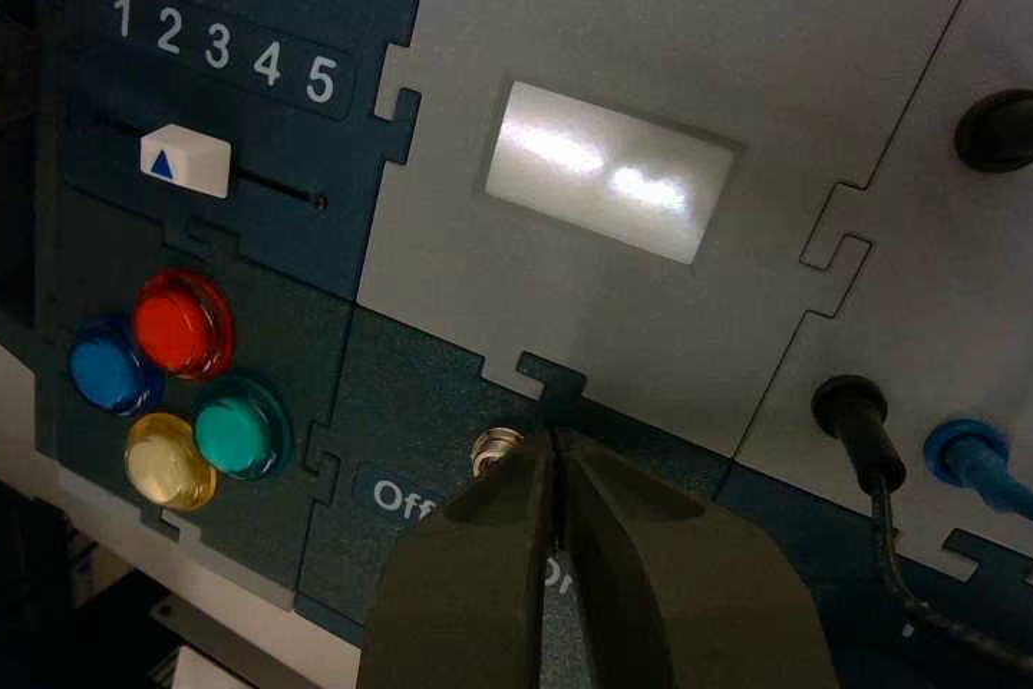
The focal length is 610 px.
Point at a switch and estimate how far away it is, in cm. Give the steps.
Location: (182, 157)
Edges: (178, 186), (195, 132)
Span in the image = √((195 − 178)² + (186 − 132)²) = 57 px
Real span ≈ 1.4 cm
Depth = focal length × real span ÷ span in the image = 610 × 1.4 ÷ 57 = 15.0 cm
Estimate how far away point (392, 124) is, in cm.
14.0
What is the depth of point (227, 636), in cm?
48.4
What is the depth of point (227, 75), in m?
0.15
